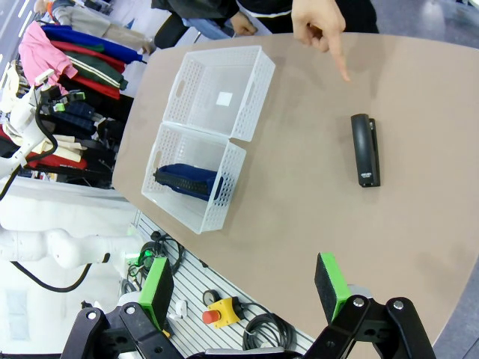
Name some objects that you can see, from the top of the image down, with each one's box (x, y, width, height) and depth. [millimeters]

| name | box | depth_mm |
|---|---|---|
| blue garment | [183, 19, 51, 21] | 1945 |
| pink cloth | [19, 22, 59, 63] | 1310 |
| blue garment | [42, 25, 100, 39] | 1415 |
| red garment | [51, 40, 75, 33] | 1788 |
| white plastic basket | [163, 46, 112, 95] | 689 |
| red garment | [71, 75, 49, 25] | 1788 |
| blue garment | [66, 100, 29, 20] | 1682 |
| blue garment | [52, 112, 44, 23] | 1786 |
| black stapler | [351, 114, 29, 73] | 393 |
| white plastic basket | [141, 123, 105, 111] | 775 |
| red garment | [0, 126, 88, 44] | 1802 |

